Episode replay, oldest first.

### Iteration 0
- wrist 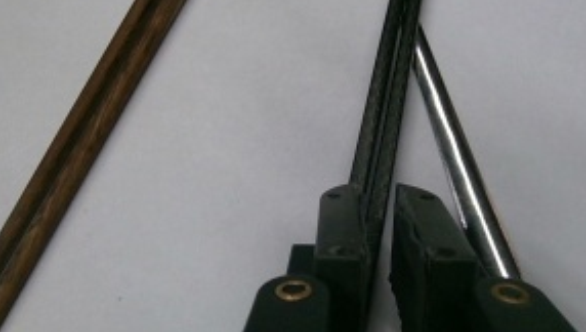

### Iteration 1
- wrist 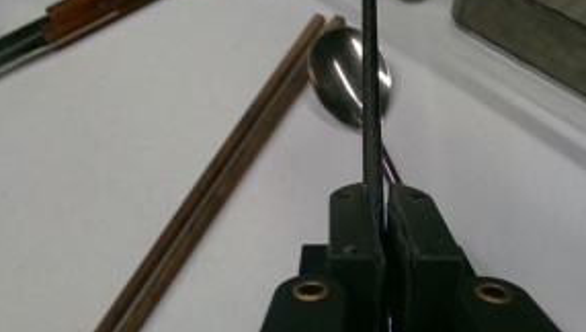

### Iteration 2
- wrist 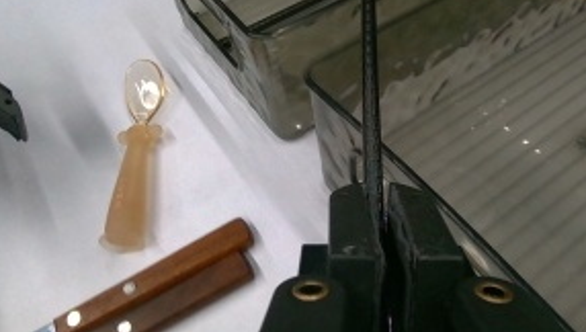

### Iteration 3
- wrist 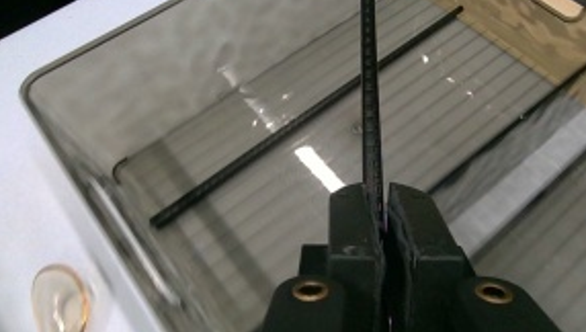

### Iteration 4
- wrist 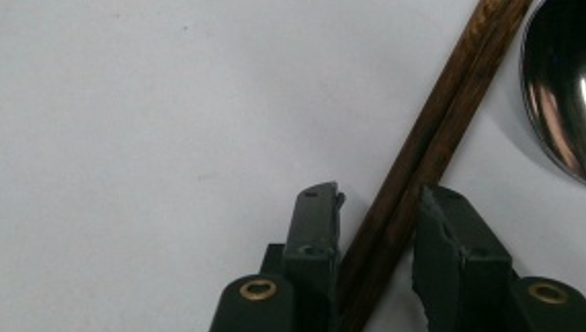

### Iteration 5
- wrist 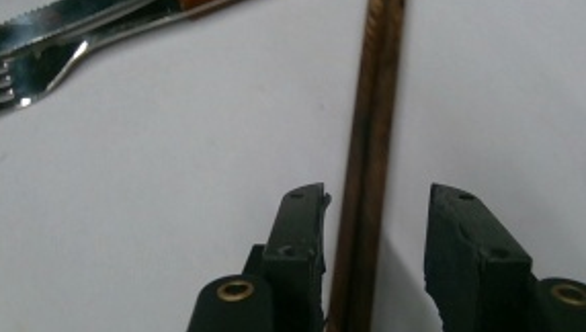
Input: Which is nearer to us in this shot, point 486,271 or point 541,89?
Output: It's point 486,271.
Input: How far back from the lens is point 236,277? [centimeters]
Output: Roughly 7.2 cm from the viewpoint.
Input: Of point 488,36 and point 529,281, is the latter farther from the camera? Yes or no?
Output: no
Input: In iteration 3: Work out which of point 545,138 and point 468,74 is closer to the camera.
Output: That's point 545,138.
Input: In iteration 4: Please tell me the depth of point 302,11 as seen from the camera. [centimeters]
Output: Estimated at 13.5 cm.
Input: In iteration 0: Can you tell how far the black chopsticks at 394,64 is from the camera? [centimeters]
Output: Looks like 13.7 cm.
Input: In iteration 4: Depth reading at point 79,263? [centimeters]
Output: I'd say 11.5 cm.
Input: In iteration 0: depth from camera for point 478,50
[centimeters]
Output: Point 478,50 sits about 13.5 cm away.
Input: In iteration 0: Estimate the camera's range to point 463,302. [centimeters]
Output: The depth is 6.4 cm.
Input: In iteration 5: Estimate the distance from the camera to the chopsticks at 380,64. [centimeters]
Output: Its depth is about 14.8 cm.
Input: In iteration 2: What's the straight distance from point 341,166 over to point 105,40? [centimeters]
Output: Somewhere around 23.9 cm.
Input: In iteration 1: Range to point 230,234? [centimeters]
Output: Close to 17.9 cm.
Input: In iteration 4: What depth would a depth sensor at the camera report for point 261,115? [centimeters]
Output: I'd estimate 12.4 cm.
